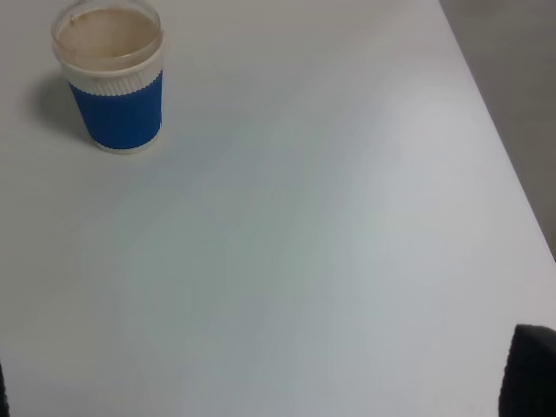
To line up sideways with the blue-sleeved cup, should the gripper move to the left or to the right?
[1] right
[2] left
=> [2] left
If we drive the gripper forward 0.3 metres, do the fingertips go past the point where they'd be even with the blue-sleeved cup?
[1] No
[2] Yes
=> [1] No
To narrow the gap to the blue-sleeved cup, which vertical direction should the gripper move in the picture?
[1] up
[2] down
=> [1] up
